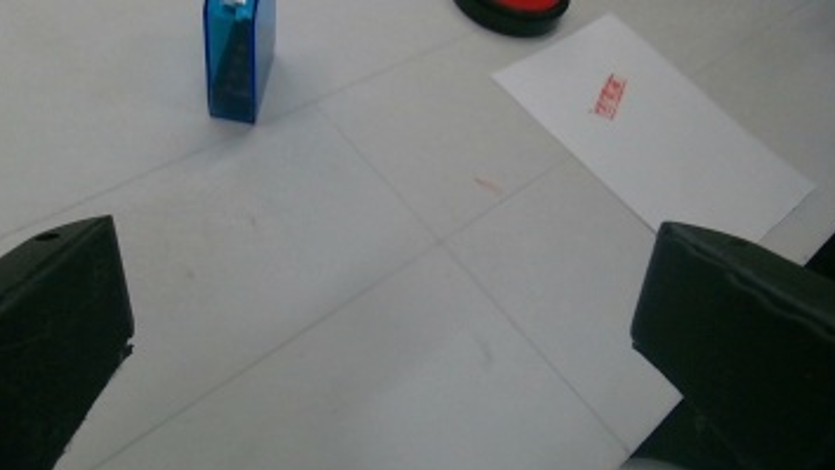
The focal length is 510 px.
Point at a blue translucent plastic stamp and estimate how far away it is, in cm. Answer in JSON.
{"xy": [237, 41], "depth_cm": 19.5}
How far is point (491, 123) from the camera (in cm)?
25.3
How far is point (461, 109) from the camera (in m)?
0.254
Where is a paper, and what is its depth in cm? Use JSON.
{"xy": [685, 166], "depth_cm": 26.0}
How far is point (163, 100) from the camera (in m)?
0.228
